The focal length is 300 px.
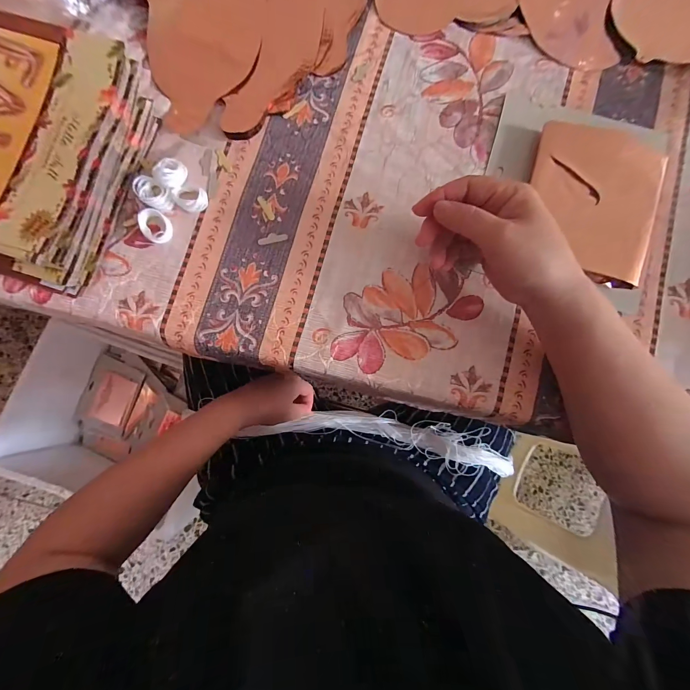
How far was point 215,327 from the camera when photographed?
0.283 m

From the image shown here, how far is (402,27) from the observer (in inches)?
12.60

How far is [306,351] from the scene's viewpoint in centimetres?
28.0

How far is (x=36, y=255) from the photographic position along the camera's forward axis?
9.63 inches

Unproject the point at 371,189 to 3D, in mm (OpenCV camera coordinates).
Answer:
(26, -154, 300)

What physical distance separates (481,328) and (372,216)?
14.9 centimetres

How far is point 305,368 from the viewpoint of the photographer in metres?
0.281

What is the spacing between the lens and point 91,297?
28.3cm

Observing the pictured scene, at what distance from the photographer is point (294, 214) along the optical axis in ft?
0.976

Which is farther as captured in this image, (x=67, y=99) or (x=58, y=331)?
(x=58, y=331)

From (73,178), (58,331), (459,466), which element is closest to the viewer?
(73,178)

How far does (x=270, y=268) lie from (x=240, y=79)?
0.204 metres

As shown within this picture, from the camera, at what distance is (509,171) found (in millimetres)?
298

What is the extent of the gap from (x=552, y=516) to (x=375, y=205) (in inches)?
42.64

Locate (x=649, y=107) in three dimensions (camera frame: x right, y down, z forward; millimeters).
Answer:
(307, -240, 307)

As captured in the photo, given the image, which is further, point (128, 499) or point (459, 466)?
point (459, 466)

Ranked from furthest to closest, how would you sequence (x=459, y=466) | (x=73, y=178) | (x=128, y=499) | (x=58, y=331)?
(x=58, y=331) > (x=459, y=466) > (x=128, y=499) > (x=73, y=178)

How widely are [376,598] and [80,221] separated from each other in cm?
46.5

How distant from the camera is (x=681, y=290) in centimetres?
28.1

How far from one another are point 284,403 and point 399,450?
17.7cm

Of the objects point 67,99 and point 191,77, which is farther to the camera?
point 191,77

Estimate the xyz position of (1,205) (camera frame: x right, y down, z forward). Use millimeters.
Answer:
(-283, -115, 250)

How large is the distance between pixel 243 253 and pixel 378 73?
0.234 m
